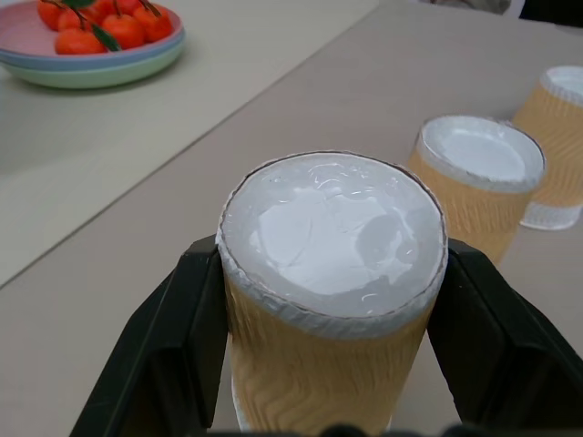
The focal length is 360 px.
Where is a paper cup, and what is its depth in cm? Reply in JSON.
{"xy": [332, 240], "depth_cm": 7.9}
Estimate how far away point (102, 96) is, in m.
0.346
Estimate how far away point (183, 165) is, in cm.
27.2
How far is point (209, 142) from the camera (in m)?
0.296
